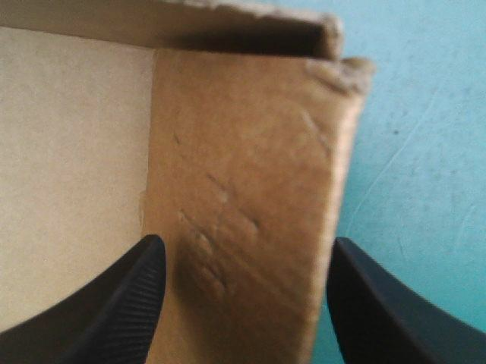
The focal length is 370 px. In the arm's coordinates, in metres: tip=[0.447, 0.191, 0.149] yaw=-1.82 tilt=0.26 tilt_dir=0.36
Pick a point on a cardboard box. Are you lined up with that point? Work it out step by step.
Cardboard box: at (245, 95)
Where the gripper would land: (246, 262)
Error right in the image ≈ 0.002 m
Error up in the image ≈ 0.054 m
Image right, in the arm's axes = (cos(yaw), sin(yaw)) = (cos(-1.82), sin(-1.82)) = (-0.247, -0.969)
Image up, in the arm's axes = (-sin(yaw), cos(yaw)) = (0.969, -0.247)
Move = error right × image right + error up × image up = 0.002 × (-0.247, -0.969) + 0.054 × (0.969, -0.247) = (0.052, -0.015) m
Target = tip + move = (0.447, 0.191) + (0.052, -0.015) = (0.499, 0.176) m
Distance to move = √(0.052² + (-0.015)²) = 0.054 m
Lined up (within 0.02 m)? 0.054 ≥ 0.02, so no
